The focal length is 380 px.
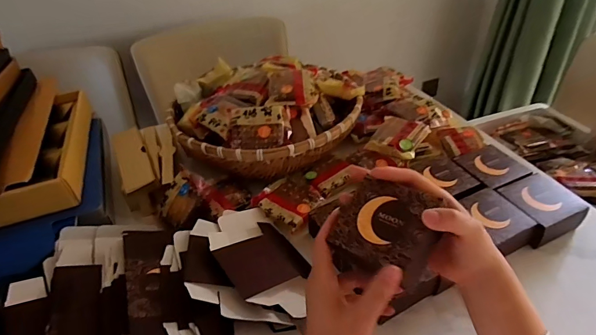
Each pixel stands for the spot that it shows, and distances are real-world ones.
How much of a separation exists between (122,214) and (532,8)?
1.317 metres

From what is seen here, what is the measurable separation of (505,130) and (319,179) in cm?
52.5

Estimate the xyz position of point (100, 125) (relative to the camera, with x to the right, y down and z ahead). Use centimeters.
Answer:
(-39.6, -8.5, 75.7)

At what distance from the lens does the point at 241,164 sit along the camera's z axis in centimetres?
60.0

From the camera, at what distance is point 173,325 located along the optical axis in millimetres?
425

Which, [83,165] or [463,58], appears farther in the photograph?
[463,58]

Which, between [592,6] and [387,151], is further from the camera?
[592,6]

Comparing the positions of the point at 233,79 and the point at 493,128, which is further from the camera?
the point at 493,128

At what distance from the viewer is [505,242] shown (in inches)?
19.55

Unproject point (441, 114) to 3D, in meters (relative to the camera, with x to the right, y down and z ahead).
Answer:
(0.276, -0.102, 0.732)

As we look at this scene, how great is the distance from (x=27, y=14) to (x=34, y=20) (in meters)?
0.025

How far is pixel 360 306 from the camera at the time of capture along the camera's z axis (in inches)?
12.85

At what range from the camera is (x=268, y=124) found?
23.40 inches

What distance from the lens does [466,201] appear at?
21.60 inches

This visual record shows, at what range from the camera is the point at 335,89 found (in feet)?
2.252

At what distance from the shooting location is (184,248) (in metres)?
0.511

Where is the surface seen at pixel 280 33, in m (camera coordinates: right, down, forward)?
(-0.049, -0.387, 1.091)

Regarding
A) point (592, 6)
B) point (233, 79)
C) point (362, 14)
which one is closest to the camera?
point (233, 79)

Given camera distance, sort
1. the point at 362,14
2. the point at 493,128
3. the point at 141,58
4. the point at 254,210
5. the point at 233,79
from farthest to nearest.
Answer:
the point at 362,14
the point at 141,58
the point at 493,128
the point at 233,79
the point at 254,210

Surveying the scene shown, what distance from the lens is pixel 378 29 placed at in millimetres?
1572

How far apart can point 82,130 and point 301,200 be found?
41.0 cm

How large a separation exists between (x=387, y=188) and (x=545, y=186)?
32.4 cm

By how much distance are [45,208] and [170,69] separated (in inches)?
24.46
